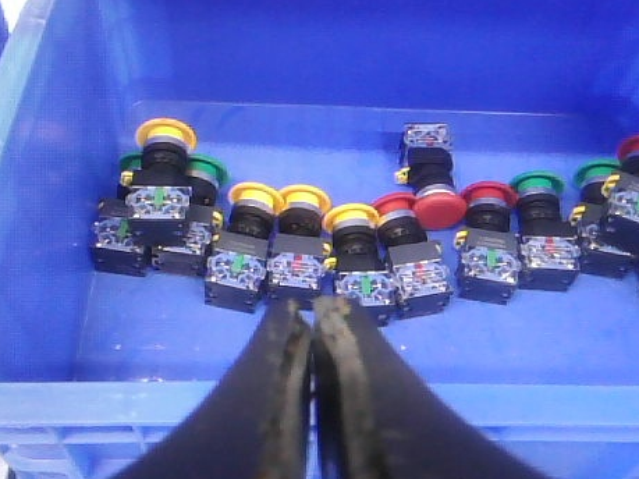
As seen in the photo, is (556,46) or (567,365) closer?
(567,365)

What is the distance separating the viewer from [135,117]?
0.511 meters

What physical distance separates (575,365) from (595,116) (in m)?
0.224

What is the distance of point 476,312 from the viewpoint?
17.58 inches

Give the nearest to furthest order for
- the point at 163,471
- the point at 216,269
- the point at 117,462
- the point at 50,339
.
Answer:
1. the point at 163,471
2. the point at 117,462
3. the point at 50,339
4. the point at 216,269

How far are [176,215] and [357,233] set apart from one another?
116 mm

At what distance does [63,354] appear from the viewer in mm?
377

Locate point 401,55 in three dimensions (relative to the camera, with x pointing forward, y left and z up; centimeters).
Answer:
(49.8, -6.1, 13.6)

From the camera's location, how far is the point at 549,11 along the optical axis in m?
0.472

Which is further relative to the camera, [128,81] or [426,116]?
[426,116]

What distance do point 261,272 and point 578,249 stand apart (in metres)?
0.205

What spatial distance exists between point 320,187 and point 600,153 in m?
0.223

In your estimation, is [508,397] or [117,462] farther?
[117,462]

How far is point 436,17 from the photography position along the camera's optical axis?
18.55 inches

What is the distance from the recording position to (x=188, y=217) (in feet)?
1.401

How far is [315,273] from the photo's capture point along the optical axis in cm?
42.0

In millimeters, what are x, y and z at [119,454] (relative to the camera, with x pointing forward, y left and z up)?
(266, 76, -81)

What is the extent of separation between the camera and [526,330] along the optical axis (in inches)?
17.42

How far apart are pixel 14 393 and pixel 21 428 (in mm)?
15

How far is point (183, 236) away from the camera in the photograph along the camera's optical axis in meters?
0.416

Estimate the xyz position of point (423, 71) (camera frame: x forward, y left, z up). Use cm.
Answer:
(51.2, -7.9, 12.7)

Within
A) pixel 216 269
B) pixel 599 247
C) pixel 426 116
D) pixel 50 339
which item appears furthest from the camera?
pixel 426 116

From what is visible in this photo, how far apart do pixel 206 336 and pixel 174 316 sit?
2.4 cm
